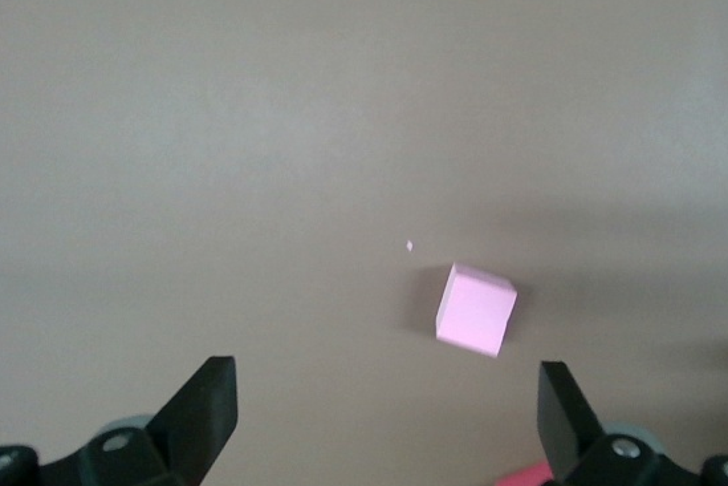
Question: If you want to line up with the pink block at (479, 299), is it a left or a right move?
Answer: right

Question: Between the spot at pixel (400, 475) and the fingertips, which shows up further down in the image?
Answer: the spot at pixel (400, 475)

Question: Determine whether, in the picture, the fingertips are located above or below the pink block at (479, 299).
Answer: below

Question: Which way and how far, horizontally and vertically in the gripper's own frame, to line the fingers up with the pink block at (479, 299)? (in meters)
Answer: right 0.065, then down 0.064

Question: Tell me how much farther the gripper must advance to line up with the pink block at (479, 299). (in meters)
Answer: 0.310

